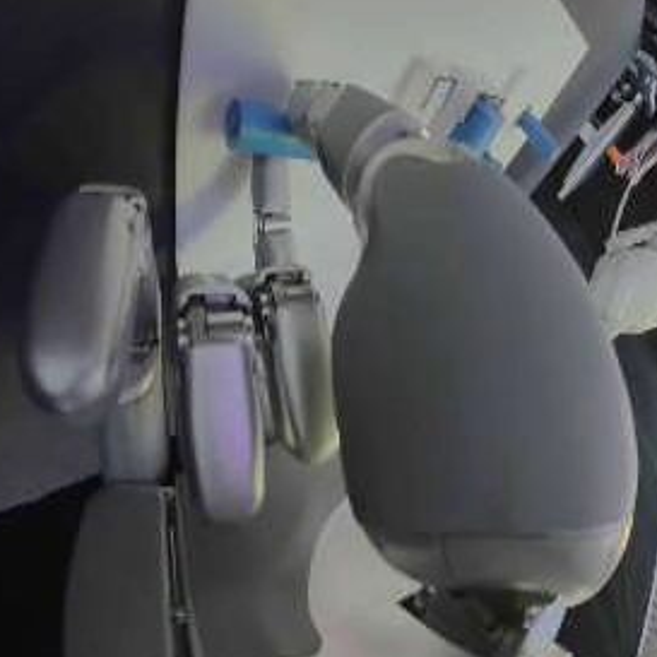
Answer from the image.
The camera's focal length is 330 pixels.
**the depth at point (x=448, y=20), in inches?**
5 inches, roughly.

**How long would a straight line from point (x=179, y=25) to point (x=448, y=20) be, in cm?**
Estimated: 12 centimetres.

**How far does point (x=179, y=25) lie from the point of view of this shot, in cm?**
Close to 7 centimetres.

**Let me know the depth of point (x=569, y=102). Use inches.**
Roughly 13 inches.

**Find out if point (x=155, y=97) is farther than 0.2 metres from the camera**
no

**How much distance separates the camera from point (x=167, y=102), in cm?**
Somewhere near 9 centimetres.

